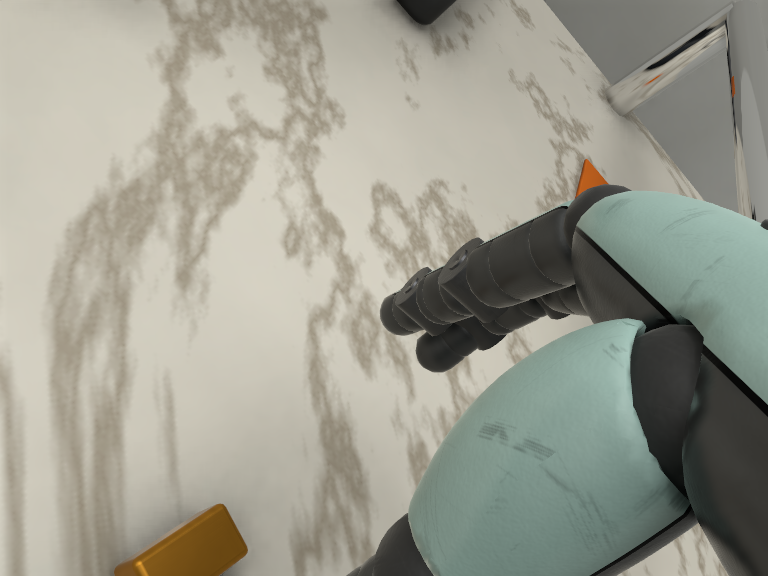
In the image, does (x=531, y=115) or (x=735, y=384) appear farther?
(x=531, y=115)

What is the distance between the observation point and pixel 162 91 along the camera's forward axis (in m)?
0.266

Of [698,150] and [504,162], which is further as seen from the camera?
[698,150]

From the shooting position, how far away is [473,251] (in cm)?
14.8

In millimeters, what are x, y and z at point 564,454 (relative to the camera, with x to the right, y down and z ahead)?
(19, 17, 75)

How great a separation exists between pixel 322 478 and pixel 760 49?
399mm

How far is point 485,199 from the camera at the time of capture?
1.281 ft

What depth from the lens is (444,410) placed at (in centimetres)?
29.5

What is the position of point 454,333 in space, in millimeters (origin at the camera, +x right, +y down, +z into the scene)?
(18, 11, 182)

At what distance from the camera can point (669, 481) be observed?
7.3 centimetres

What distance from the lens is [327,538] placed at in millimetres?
231

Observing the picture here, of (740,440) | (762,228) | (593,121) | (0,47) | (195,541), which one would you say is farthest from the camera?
(593,121)

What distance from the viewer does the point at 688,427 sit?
2.75 inches

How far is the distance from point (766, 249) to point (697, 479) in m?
0.029

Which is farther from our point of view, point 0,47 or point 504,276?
point 0,47

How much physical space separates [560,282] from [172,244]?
0.492ft

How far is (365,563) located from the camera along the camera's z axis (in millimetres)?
99

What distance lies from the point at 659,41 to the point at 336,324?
2.127 ft

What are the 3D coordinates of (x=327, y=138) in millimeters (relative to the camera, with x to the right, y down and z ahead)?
(-25, -66, 320)

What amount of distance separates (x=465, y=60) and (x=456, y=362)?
307 mm

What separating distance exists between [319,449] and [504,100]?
29.5cm

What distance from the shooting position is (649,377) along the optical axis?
0.075 m

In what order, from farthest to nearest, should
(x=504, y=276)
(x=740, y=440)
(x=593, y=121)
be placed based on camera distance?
(x=593, y=121) > (x=504, y=276) > (x=740, y=440)
